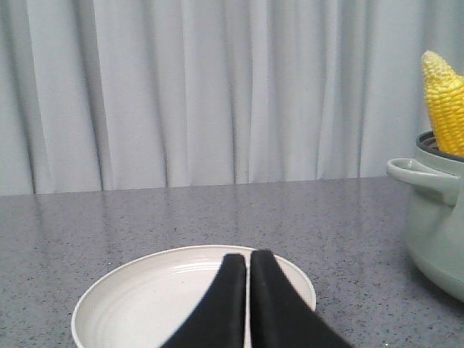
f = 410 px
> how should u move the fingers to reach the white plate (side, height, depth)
Left 9 centimeters, down 17 centimeters, forward 20 centimeters.
